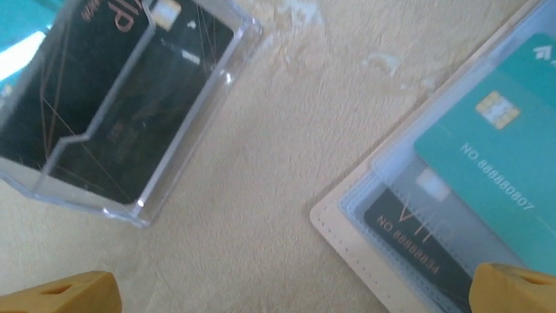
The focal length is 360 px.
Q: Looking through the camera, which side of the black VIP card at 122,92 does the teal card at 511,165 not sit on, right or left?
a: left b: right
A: a
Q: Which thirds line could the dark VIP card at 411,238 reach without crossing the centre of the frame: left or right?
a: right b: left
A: a
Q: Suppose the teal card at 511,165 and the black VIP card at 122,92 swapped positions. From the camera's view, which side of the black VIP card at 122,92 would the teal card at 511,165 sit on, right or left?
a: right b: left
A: b
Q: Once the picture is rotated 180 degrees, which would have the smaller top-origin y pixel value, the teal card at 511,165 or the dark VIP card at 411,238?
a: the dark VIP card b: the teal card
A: a
